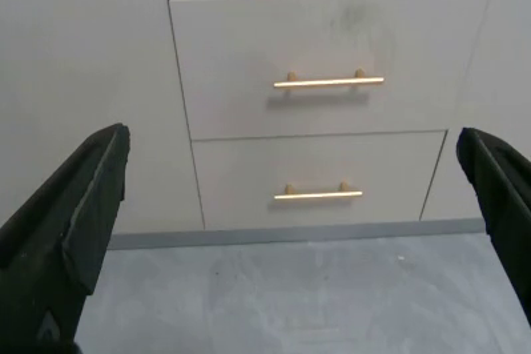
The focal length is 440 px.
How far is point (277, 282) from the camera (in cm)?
82.0
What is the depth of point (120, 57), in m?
0.60
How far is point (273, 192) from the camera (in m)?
0.80
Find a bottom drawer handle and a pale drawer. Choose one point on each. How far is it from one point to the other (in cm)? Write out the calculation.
Bottom drawer handle: at (348, 192), depth ≈ 80.2 cm
Pale drawer: at (382, 163), depth ≈ 75.8 cm
Gap in the image plane ≈ 7.6 cm
Depth gap = 80.2 - 75.8 = 4.4 cm
Straight-line distance = sqrt(gap in the image plane^2 + depth gap^2) = sqrt(7.6^2 + 4.4^2) = 8.8 cm
